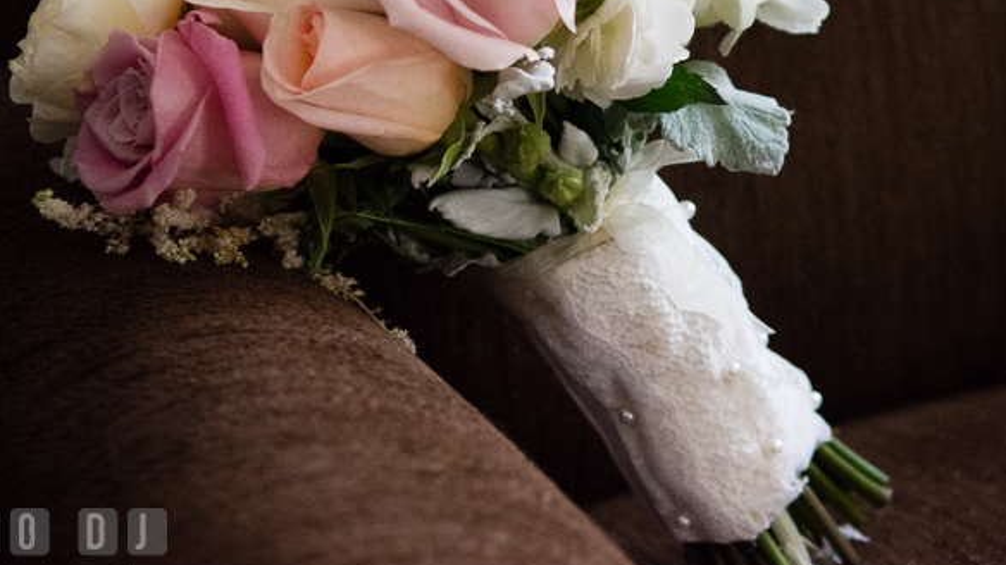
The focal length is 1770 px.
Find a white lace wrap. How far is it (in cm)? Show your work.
Position in the image: (670, 367)
Endpoints: (577, 236), (774, 515)
Apparent size = √((774 - 577)² + (515 - 236)²) = 342 px
Actual size ≈ 12.2 cm
Depth = focal length · actual size / apparent size = 1770 · 12.2 / 342 = 63.1 cm
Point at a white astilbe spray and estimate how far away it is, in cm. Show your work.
Position in the image: (205, 238)
Endpoints: (37, 197), (416, 345)
Apparent size = √((416 - 37)² + (345 - 197)²) = 407 px
Actual size ≈ 13.2 cm
Depth = focal length · actual size / apparent size = 1770 · 13.2 / 407 = 57.4 cm
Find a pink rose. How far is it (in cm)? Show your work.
Position in the image: (183, 119)
Endpoints: (83, 109), (322, 133)
Apparent size = √((322 - 83)² + (133 - 109)²) = 240 px
Actual size ≈ 7.3 cm
Depth = focal length · actual size / apparent size = 1770 · 7.3 / 240 = 53.8 cm
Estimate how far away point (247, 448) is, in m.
0.475
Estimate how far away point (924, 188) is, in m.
0.861
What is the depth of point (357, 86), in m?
0.525
